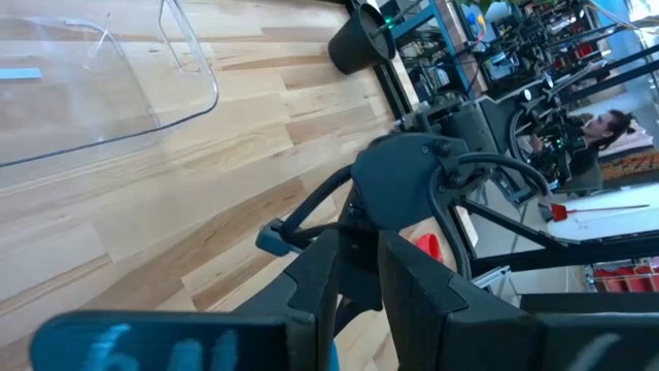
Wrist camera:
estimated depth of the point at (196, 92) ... 42.8 cm
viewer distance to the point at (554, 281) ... 464.5 cm
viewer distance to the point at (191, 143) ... 40.3 cm
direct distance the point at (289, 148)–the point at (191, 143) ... 16.0 cm
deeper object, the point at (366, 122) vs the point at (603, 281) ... the point at (603, 281)
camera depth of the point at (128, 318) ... 3.5 cm
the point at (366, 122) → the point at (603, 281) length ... 742.1 cm
